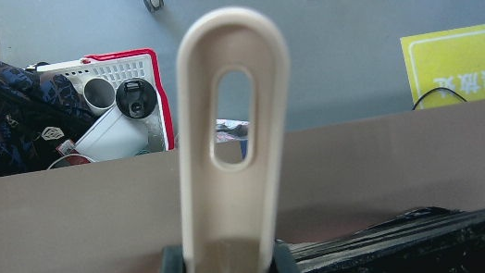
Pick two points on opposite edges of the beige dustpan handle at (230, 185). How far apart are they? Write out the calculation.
Real span ≈ 3.1 cm
Edges: (181, 185), (277, 185)
Apparent span = 277 - 181 = 96 px
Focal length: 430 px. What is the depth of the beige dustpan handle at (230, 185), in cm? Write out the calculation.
Distance from the camera = focal length · real span / apparent span = 430 · 3.1 / 96 = 13.9 cm
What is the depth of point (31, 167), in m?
1.09
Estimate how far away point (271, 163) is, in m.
0.13
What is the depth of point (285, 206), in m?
0.36
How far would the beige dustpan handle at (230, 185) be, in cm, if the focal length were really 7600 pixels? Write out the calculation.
Distance from the camera = focal length · real span / apparent span = 7600 · 3.1 / 96 = 245.4 cm
